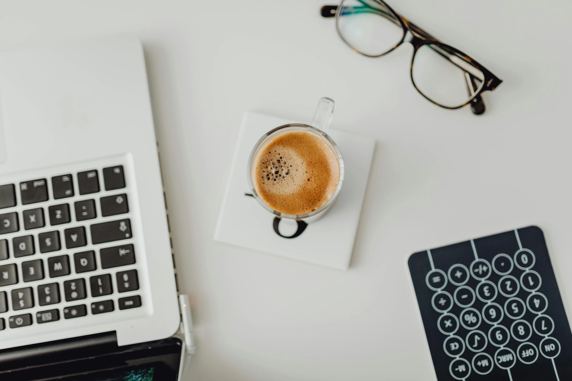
Operator: Range to the white square coaster?
Robot: 0.368 m
Operator: distance from the spot at (416, 242) to the glass coffee mug seen at (325, 138)?
Robot: 0.106 m
Operator: What's the camera's distance to the glass coffee mug?
Robot: 0.342 m
Operator: the depth at the spot at (506, 158)?
Robot: 0.378 m
Operator: Estimate the distance from the camera to the spot at (359, 123).
Robot: 0.378 m
